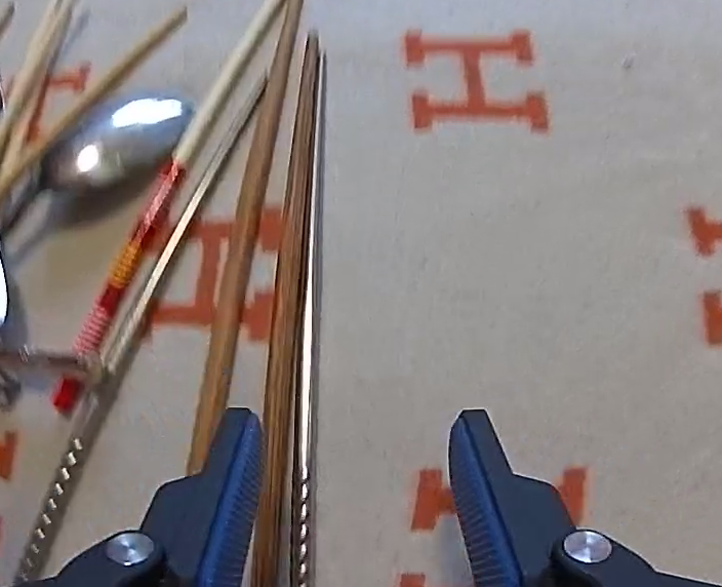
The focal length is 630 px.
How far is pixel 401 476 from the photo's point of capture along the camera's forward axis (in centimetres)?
16.5

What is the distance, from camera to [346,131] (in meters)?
0.205

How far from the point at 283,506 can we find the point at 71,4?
0.794 feet

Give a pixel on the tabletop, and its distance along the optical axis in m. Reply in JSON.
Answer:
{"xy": [632, 188], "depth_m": 0.185}

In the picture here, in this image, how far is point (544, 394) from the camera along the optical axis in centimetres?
16.7

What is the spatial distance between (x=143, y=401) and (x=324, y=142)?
0.102m

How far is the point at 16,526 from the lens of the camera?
0.565ft

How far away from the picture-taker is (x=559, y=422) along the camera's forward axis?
164mm

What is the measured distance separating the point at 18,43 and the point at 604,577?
30.4 centimetres

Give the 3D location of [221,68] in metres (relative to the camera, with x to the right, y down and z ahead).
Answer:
(-0.053, -0.085, 0.222)

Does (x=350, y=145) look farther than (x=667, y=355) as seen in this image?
Yes

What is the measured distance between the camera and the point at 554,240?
182 mm

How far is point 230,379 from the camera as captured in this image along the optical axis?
18.1 cm

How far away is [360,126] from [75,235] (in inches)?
4.20

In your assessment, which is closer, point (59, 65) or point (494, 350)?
point (494, 350)

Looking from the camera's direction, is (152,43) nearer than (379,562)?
No

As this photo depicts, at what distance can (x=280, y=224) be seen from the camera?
0.646 feet

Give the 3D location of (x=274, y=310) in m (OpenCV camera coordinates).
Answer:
(-0.025, 0.005, 0.183)
